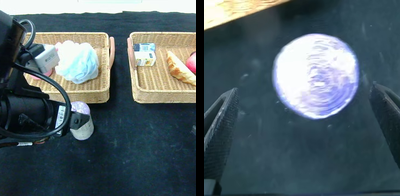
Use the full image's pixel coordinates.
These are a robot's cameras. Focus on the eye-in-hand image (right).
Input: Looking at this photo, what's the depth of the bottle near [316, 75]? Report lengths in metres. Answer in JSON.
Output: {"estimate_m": 0.128}
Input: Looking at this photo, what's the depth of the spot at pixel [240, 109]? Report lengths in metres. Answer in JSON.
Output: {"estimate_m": 0.231}
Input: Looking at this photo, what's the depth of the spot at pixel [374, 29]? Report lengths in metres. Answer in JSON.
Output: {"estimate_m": 0.253}
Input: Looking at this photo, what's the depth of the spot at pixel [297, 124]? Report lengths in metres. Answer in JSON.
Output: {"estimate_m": 0.251}
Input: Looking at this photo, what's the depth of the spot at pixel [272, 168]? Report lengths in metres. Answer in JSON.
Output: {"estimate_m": 0.254}
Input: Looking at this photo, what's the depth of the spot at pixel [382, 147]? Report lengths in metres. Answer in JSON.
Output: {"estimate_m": 0.287}
